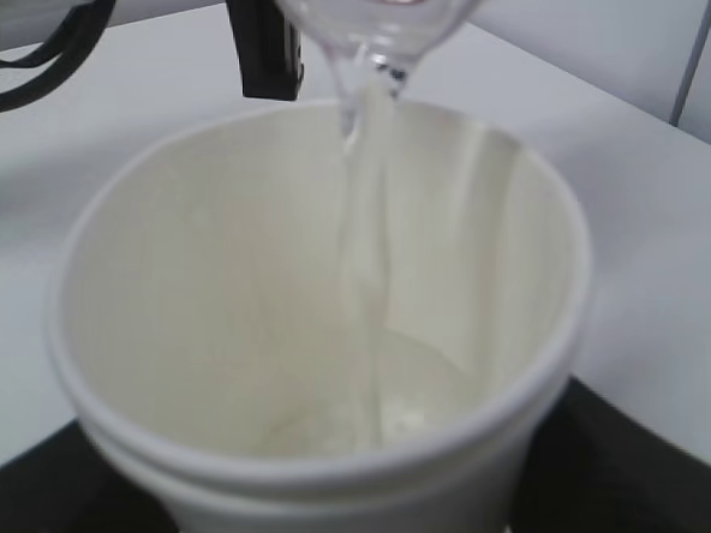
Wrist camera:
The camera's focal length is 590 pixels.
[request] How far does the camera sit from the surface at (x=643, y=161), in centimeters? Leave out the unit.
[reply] 36.6
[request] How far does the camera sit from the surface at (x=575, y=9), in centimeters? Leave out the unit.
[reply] 44.5
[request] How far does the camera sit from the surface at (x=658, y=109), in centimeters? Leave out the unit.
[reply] 41.1
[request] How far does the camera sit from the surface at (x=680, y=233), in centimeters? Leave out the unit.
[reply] 31.4
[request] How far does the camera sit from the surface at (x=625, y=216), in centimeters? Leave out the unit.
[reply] 32.8
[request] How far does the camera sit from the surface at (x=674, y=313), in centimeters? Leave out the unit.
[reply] 27.3
